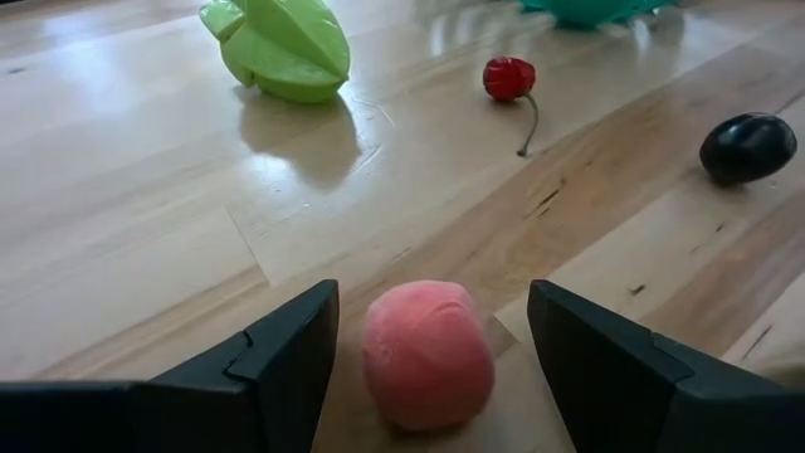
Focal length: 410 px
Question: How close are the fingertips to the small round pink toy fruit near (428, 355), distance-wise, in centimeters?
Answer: Something like 3.1 centimeters.

